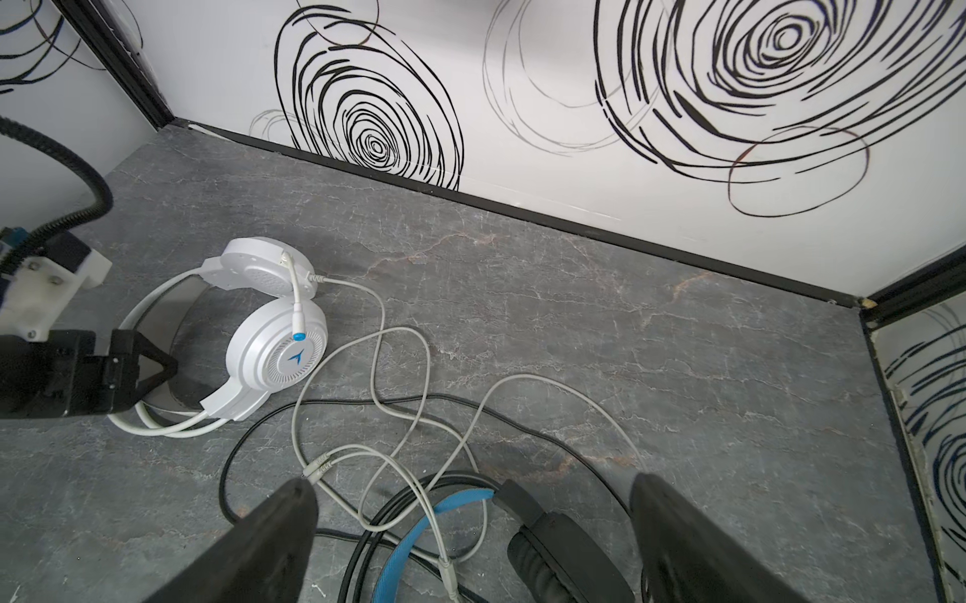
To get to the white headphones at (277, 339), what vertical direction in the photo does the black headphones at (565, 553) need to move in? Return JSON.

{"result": "up"}

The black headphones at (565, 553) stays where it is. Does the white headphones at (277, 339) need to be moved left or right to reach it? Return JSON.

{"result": "right"}

